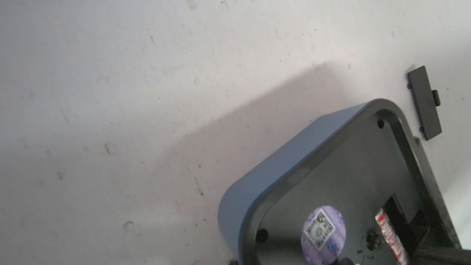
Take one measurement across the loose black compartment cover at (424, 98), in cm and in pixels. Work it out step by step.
Real span ≈ 5.4 cm
Endpoints: (416, 68), (435, 136)
Span in the image = √((435 - 416)² + (136 - 68)²) = 71 px
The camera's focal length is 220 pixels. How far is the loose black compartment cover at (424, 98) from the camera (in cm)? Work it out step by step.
Distance = focal length × real span / span in the image = 220 × 5.4 / 71 = 16.7 cm
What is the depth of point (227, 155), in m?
0.113
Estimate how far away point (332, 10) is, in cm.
14.8
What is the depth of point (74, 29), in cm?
9.0
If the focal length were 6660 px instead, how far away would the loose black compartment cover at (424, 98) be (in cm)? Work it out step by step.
Distance = focal length × real span / span in the image = 6660 × 5.4 / 71 = 506.5 cm
